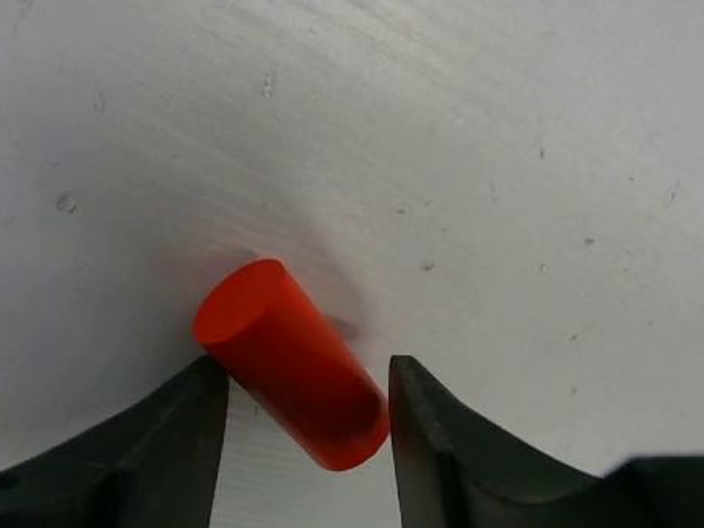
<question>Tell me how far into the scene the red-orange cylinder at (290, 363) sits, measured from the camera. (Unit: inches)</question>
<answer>5.1in.</answer>
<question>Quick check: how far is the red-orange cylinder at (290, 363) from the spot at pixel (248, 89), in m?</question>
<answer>0.057m.</answer>
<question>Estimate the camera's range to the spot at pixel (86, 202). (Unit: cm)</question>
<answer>12.3cm.</answer>
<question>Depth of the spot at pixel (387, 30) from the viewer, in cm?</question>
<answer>13.2cm.</answer>
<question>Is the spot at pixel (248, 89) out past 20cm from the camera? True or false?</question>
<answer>False.</answer>
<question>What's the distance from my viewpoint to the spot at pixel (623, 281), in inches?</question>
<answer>7.3in.</answer>
